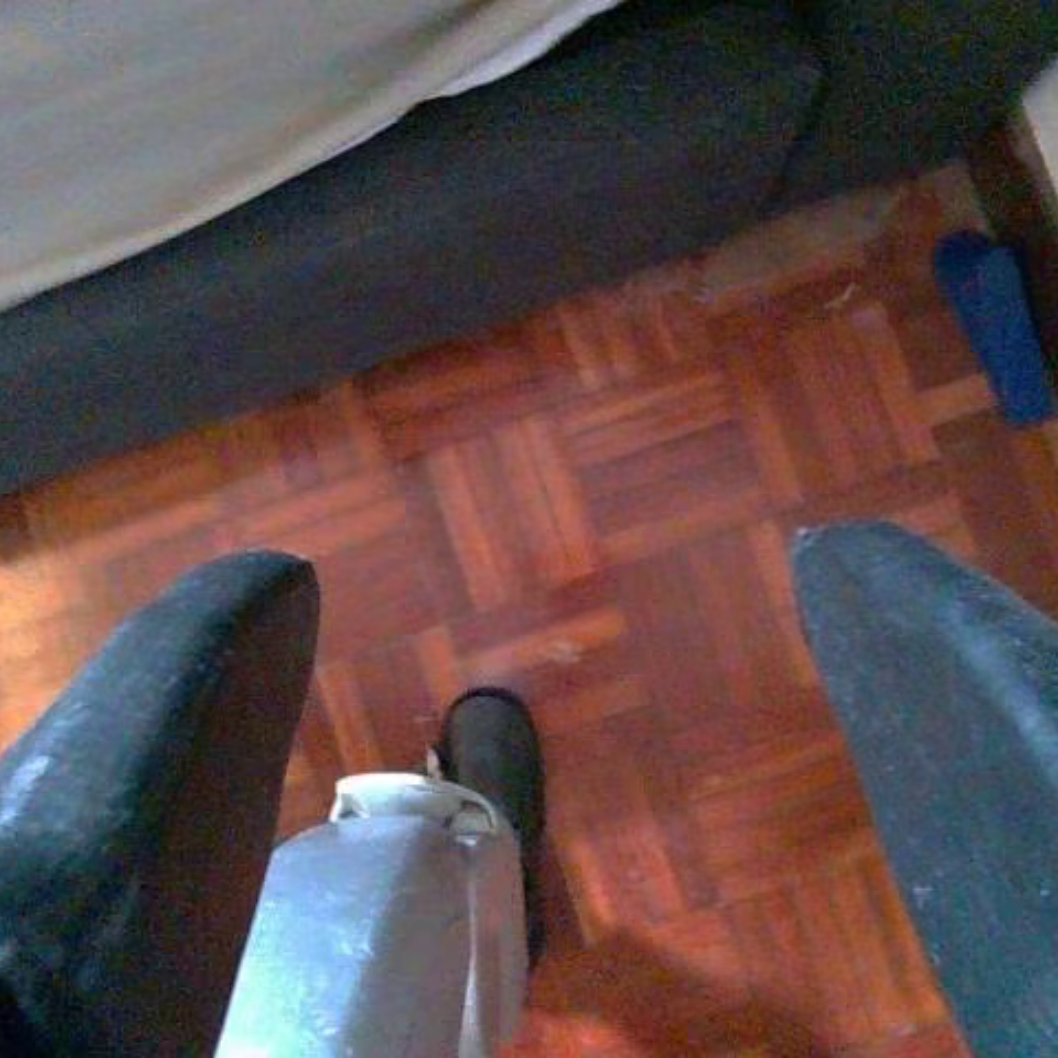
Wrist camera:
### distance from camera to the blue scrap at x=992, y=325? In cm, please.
66.1 cm

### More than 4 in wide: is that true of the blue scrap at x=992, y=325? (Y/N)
N

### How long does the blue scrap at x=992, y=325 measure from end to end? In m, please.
0.155 m

